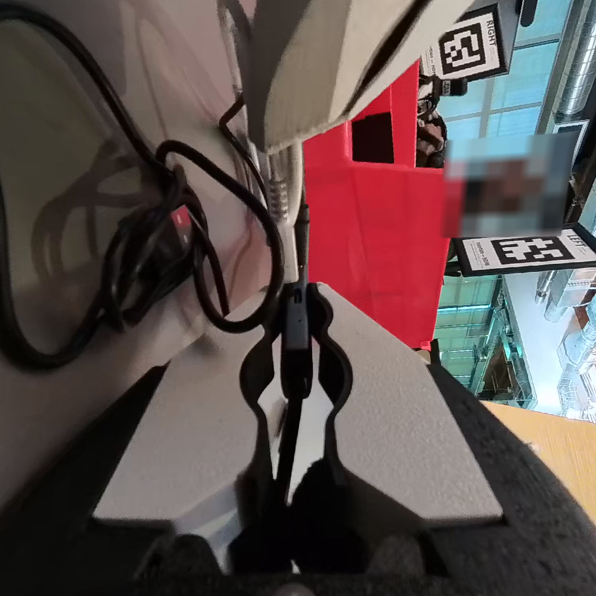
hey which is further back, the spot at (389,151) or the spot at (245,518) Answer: the spot at (389,151)
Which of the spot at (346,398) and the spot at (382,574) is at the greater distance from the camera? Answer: the spot at (346,398)
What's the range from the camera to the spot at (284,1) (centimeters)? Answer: 7.1 cm
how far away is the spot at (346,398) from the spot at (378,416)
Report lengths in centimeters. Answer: 0.8 cm
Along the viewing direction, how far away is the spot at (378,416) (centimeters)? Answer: 8.0 cm
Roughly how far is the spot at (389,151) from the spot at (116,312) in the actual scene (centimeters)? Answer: 35.9 cm
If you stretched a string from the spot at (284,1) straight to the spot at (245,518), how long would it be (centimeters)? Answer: 8.9 cm
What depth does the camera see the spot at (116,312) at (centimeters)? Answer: 8.6 cm
